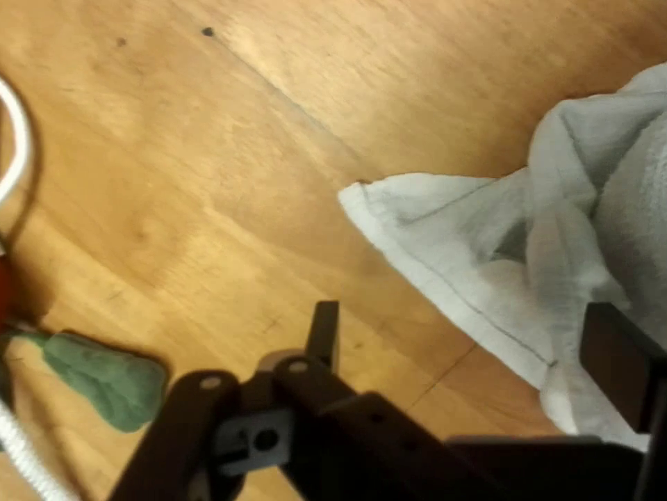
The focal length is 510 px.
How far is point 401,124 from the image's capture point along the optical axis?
0.255 m

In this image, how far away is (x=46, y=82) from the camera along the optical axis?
285 mm

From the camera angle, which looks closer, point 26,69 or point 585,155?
point 585,155

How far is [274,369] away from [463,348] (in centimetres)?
19.3

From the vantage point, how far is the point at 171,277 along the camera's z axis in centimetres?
31.1

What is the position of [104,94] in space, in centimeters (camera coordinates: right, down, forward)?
(-12.2, -8.3, 28.2)

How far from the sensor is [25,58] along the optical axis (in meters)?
0.283

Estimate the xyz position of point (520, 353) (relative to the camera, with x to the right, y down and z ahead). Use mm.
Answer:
(103, 57, 274)

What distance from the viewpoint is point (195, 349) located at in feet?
1.065

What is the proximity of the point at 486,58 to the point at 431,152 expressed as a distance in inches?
1.98

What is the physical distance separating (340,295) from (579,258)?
141 mm

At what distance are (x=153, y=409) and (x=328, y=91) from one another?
8.91 inches

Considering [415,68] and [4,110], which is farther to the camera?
[4,110]

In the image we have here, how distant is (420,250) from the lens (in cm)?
26.6

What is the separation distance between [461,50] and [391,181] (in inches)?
2.80

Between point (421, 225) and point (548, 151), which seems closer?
point (548, 151)

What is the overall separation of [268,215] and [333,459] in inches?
7.88

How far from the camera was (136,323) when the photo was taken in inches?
12.87

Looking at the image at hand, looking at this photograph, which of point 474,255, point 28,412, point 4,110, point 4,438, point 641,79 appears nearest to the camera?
point 641,79

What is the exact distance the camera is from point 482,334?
276mm

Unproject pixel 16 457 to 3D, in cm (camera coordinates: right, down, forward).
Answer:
(-20.6, 13.5, 34.6)

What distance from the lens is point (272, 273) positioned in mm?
296

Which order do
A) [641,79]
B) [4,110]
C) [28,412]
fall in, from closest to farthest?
1. [641,79]
2. [4,110]
3. [28,412]
